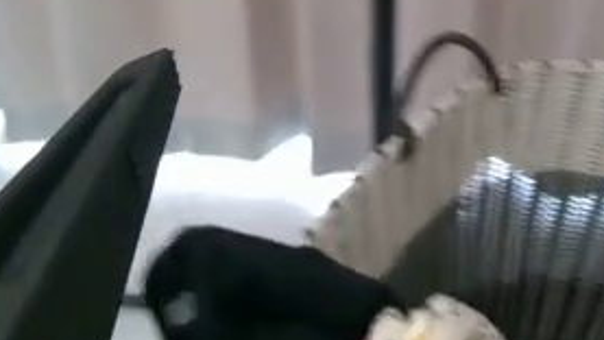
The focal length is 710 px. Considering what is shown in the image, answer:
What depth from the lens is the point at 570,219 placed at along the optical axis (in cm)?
79.8

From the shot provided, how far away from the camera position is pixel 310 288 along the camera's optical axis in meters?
0.454

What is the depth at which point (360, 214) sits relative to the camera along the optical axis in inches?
23.44

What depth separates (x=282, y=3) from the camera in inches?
45.64

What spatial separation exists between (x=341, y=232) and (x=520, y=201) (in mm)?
300

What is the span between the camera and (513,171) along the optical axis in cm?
75.3

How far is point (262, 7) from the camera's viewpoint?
3.847ft

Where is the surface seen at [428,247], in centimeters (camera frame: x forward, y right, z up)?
(74.2, 13.2, -8.0)

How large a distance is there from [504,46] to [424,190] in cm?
53.5

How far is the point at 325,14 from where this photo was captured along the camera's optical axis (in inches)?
44.87

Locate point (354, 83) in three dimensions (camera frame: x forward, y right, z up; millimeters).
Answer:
(1212, 90, 150)

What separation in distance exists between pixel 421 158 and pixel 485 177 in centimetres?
13.4

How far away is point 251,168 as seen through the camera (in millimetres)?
1282

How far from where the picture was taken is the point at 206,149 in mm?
1323

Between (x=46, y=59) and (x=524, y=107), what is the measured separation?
96.1 cm

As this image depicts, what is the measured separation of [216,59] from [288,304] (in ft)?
2.816

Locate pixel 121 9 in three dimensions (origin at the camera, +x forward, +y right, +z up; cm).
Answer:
(123.1, -31.1, 27.8)

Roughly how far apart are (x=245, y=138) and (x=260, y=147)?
0.036 meters

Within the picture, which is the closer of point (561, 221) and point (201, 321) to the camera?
point (201, 321)
